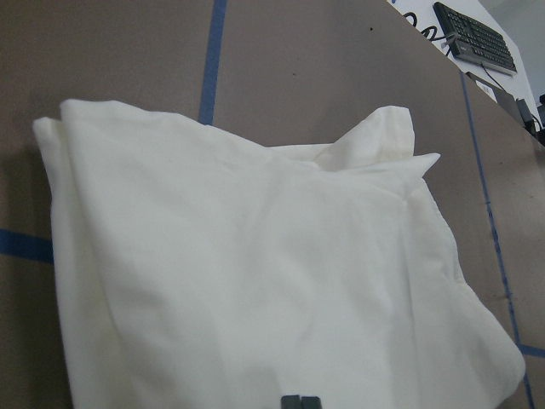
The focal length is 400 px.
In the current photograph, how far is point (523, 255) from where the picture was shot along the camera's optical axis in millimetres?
520

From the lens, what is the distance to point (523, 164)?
0.649 metres

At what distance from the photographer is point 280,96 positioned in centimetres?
30.6

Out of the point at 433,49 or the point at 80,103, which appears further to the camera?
the point at 433,49

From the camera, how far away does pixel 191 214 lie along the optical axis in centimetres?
19.4

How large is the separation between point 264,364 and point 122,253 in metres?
0.085

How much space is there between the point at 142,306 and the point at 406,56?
452 mm

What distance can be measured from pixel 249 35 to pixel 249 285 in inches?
7.92

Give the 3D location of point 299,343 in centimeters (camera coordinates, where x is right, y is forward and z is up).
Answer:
(1.4, 21.7, -7.5)

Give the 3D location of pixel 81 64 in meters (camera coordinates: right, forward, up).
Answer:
(-0.101, 0.209, 0.075)

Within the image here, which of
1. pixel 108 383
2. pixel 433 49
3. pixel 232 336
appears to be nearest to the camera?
pixel 108 383

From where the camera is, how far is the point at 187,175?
0.204 meters

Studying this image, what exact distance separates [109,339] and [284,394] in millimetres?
89

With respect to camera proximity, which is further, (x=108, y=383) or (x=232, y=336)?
(x=232, y=336)

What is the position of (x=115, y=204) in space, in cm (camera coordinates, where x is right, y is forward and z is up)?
(-6.7, 16.8, 0.1)

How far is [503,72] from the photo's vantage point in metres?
1.153

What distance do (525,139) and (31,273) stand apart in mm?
790

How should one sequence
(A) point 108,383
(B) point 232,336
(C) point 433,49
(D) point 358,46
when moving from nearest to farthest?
(A) point 108,383 → (B) point 232,336 → (D) point 358,46 → (C) point 433,49

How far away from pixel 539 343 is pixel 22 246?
0.533 metres

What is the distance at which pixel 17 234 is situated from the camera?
16.5 cm

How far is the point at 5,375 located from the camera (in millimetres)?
148

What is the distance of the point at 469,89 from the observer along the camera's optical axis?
1.961ft

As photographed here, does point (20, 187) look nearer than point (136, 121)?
Yes
